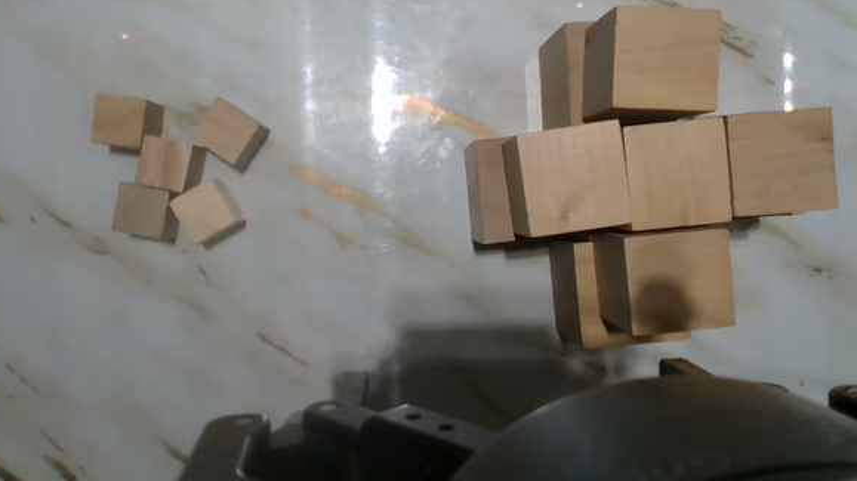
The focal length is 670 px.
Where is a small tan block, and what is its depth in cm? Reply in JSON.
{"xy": [230, 132], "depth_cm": 39.8}
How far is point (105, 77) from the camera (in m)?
0.425
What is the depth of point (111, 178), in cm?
42.7
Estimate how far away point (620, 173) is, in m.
0.317
